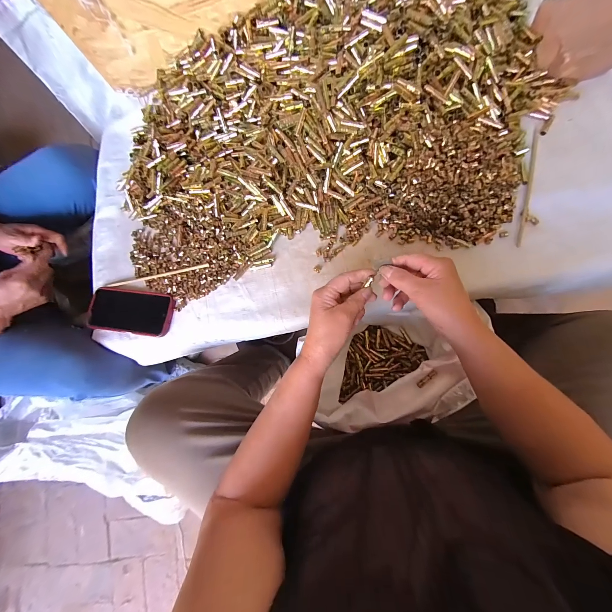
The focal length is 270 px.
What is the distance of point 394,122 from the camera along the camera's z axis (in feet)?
1.340

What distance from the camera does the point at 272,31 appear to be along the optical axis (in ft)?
1.560

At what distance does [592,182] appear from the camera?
1.384 ft

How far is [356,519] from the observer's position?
263 mm

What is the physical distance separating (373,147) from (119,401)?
2.864 feet

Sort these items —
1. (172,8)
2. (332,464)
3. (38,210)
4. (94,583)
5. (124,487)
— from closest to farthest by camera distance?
(332,464) < (172,8) < (38,210) < (124,487) < (94,583)

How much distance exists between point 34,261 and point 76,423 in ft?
1.296

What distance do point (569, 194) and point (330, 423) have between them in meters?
0.522

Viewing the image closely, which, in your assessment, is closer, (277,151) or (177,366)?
(277,151)

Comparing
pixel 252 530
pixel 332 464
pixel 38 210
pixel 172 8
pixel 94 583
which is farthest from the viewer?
pixel 94 583

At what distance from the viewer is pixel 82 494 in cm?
85.2

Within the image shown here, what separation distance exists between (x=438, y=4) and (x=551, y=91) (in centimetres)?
24.1

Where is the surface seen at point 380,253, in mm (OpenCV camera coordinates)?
(129, -91, 471)

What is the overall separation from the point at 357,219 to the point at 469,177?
179mm

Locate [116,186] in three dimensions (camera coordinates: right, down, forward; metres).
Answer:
(-0.390, -0.247, 0.558)

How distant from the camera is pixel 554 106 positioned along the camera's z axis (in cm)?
45.5

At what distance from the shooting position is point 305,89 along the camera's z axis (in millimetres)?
417

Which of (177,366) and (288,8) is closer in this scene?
(288,8)

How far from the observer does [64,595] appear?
2.568 feet

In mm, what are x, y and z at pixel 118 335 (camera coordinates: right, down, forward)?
(-347, 55, 501)

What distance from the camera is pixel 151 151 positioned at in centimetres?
50.9

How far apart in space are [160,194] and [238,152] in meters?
0.168

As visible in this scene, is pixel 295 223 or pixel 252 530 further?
pixel 295 223
